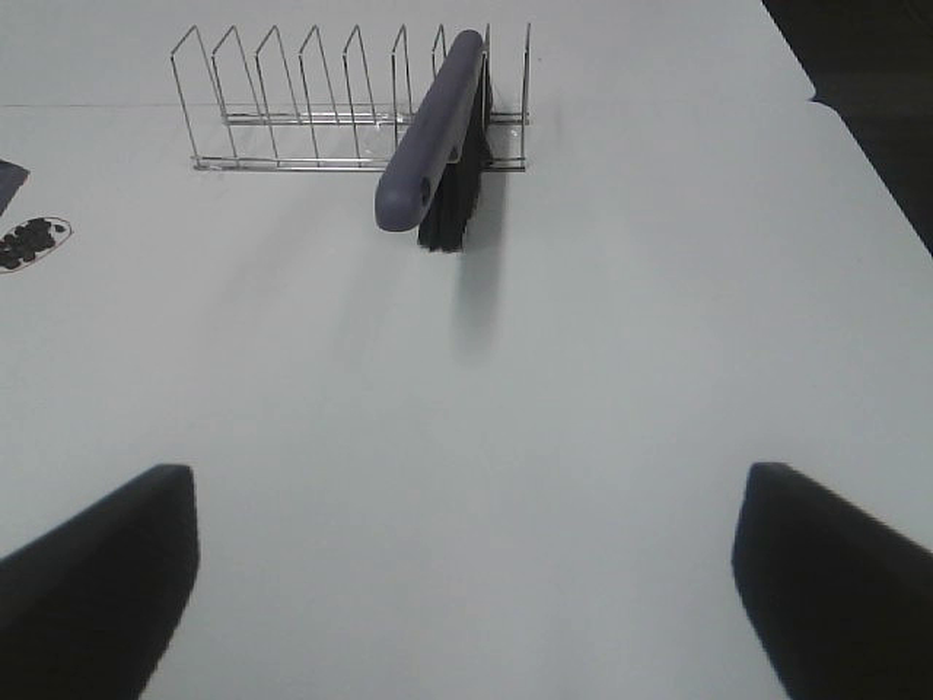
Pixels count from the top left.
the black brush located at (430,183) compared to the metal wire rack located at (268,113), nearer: the black brush
